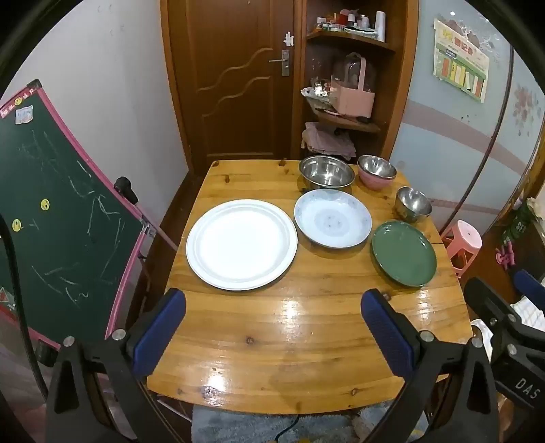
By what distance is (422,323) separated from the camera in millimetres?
304

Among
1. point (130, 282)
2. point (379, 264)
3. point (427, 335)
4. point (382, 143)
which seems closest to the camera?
point (427, 335)

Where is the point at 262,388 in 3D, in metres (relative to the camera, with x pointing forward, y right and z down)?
(0.256, -0.012, 0.241)

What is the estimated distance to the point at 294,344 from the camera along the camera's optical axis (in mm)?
304

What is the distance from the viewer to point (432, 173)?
2.879ft

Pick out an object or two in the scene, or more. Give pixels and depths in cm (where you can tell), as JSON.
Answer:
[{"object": "pink stool", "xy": [463, 245]}, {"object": "green chalkboard", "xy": [61, 218]}, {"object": "pale blue patterned plate", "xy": [332, 217], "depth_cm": 47.5}, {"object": "large steel bowl", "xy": [326, 171], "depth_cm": 56.9}, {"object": "large white plate", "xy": [241, 244], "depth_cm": 43.5}, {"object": "small steel bowl", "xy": [413, 203], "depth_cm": 47.2}]

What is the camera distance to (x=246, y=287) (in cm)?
35.5

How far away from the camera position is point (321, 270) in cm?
39.5

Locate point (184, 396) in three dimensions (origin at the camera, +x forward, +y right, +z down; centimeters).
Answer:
(23.8, -13.9, 26.6)

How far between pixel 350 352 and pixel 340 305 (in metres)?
0.089

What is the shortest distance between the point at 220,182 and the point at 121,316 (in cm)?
87.2

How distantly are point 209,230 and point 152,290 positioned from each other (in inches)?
34.76

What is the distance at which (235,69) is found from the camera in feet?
3.473

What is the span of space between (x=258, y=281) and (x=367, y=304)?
0.280 meters

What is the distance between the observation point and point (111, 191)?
511mm

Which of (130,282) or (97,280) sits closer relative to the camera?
(97,280)

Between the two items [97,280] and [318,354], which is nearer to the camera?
[318,354]

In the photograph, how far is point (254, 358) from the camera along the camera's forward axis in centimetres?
29.0
